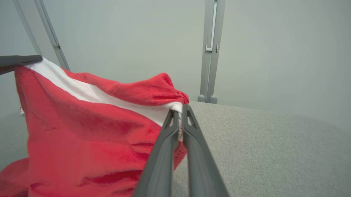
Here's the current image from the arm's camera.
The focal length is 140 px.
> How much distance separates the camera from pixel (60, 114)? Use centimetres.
18.5 cm.
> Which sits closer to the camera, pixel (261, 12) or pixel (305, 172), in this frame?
Pixel (305, 172).
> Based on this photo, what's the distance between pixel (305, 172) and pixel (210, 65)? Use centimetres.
52.8 cm.
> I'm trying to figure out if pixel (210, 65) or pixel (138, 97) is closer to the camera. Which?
Pixel (138, 97).
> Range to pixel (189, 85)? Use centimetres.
74.9 cm.
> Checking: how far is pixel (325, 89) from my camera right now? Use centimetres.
55.9 cm.
